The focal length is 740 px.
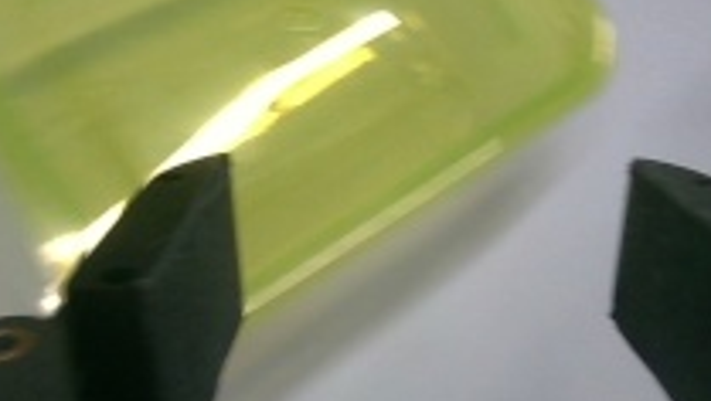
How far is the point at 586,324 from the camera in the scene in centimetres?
22.0

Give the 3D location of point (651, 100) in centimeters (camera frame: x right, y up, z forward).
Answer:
(10.5, 3.5, 25.9)

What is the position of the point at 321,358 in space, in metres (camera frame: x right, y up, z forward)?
(-0.009, -0.042, 0.195)

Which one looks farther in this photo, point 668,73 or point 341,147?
point 668,73

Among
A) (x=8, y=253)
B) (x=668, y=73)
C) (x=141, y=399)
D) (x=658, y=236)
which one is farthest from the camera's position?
(x=668, y=73)

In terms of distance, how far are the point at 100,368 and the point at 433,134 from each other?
0.17 meters

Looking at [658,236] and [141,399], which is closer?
[141,399]

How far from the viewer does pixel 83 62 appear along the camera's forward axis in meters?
0.21

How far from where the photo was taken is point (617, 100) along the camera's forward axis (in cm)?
25.4

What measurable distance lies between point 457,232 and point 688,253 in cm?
12.7

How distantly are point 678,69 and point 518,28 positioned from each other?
6.5cm

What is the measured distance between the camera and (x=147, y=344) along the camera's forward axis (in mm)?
75

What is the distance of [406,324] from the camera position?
0.672 feet

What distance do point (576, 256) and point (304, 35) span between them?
109 mm

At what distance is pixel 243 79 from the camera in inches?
8.61

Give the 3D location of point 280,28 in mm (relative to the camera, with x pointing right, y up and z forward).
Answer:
(-23, 52, 228)

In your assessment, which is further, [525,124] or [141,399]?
[525,124]

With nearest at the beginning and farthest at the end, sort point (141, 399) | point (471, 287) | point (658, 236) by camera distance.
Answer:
point (141, 399) < point (658, 236) < point (471, 287)

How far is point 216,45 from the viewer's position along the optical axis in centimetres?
22.0

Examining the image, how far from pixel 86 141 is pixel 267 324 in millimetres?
68

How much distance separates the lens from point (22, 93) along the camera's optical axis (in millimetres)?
199

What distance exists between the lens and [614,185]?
0.24 metres

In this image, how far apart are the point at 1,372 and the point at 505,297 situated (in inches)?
6.56
